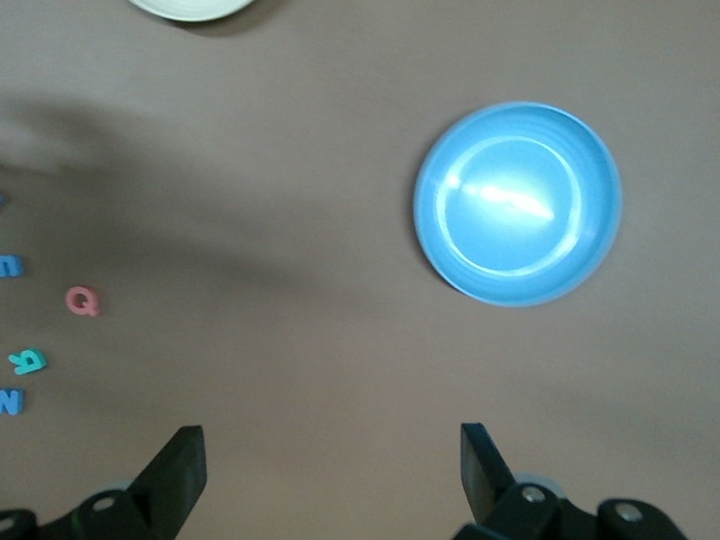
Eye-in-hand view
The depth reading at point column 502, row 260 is 452 millimetres.
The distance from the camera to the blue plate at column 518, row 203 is 443 millimetres.
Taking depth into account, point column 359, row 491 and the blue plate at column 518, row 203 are 377 millimetres apart.
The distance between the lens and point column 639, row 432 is 485 millimetres.
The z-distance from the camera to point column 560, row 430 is 489 millimetres.
